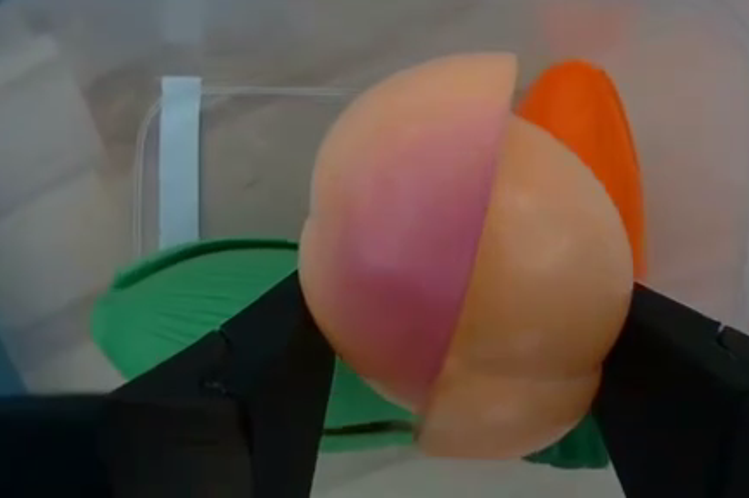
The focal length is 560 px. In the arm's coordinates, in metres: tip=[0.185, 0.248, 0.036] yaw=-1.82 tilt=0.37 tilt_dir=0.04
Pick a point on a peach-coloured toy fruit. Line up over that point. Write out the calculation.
Peach-coloured toy fruit: at (448, 237)
Where the gripper would land: (453, 289)
Offset right in the picture ≈ 0.001 m
Offset up in the picture ≈ 0.014 m
Picture right, in the arm's axes = (cos(yaw), sin(yaw)) = (cos(-1.82), sin(-1.82)) = (-0.247, -0.969)
Picture up, in the arm's axes = (-sin(yaw), cos(yaw)) = (0.969, -0.247)
Move = offset right · picture right + offset up · picture up = 0.001 · (-0.247, -0.969) + 0.014 · (0.969, -0.247) = (0.013, -0.004) m
Goal = tip + move = (0.185, 0.248) + (0.013, -0.004) = (0.198, 0.244) m
Length of the move = √(0.013² + (-0.004)²) = 0.014 m
Lined up before the move (within 0.02 m)? 0.014 < 0.02, so yes
